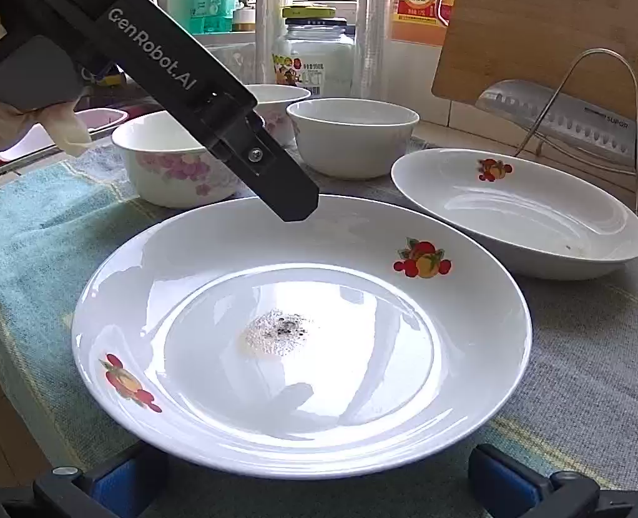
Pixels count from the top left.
What's the camera's distance to the surface at (111, 291)? Give it in centimeters. A rough figure will do. Answer: Approx. 18 cm.
Determine whether the surface at (385, 221) is positioned at a distance of less than 50 cm from the camera. Return a boolean. Answer: True
Which one is closer to the lens, the surface at (235, 477) or the surface at (385, 365), in this image? Answer: The surface at (235, 477).
